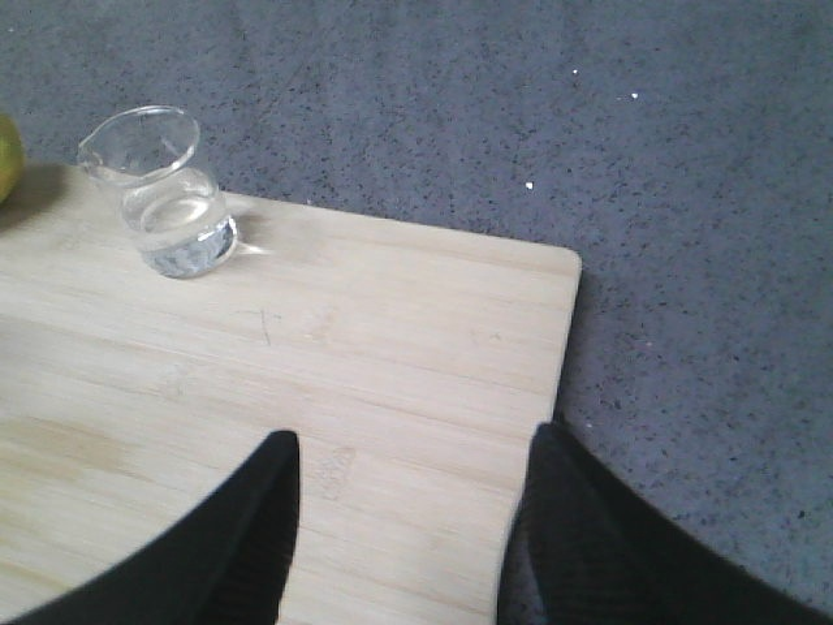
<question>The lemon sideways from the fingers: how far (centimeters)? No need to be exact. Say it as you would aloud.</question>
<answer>left by twenty centimetres</answer>
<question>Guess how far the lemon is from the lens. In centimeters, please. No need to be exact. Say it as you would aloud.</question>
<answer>thirty-one centimetres</answer>
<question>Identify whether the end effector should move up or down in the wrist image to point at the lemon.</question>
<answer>up</answer>
